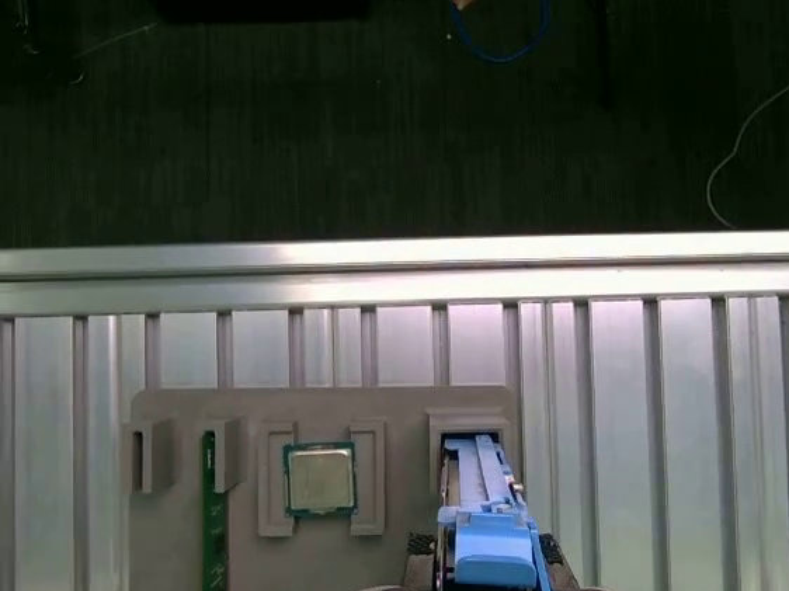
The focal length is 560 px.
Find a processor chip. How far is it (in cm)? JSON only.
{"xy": [320, 477], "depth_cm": 28.3}
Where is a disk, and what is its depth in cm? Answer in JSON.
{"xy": [486, 527], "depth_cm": 13.8}
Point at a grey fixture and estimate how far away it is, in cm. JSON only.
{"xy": [184, 407], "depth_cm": 29.4}
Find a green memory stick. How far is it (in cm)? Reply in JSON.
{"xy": [215, 538], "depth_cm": 27.8}
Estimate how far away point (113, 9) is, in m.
1.12
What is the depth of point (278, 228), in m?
1.11
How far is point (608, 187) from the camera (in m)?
1.15
